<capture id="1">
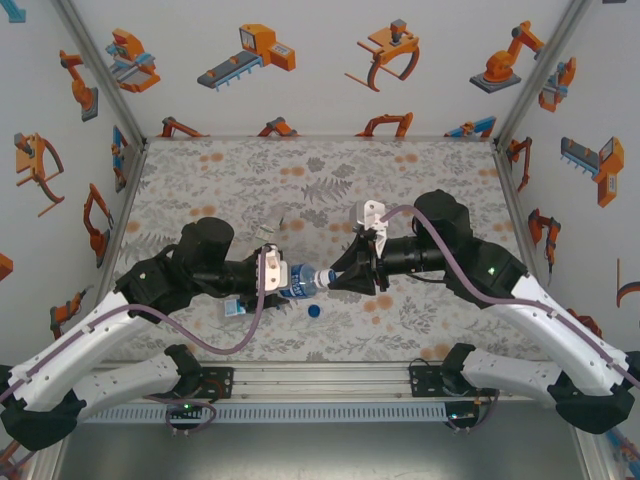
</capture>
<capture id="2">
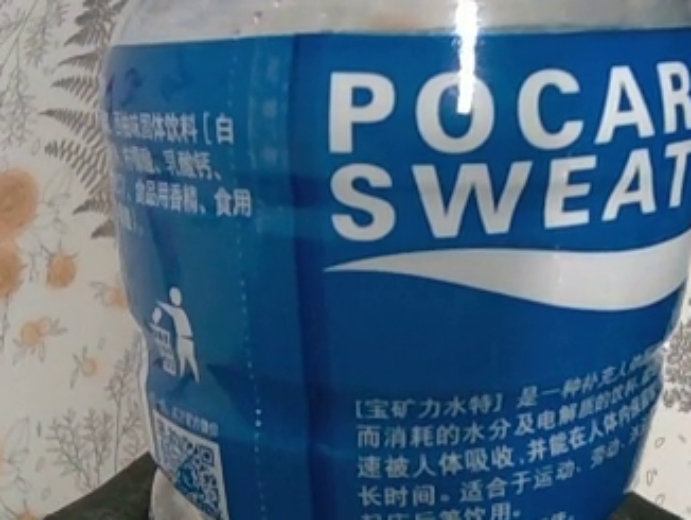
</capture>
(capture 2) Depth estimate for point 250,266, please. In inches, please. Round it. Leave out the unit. 3
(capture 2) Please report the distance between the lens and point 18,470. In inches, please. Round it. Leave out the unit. 17
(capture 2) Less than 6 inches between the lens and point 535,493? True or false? true
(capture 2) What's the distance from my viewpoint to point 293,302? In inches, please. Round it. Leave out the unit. 3
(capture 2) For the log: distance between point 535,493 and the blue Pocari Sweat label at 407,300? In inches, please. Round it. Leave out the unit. 1
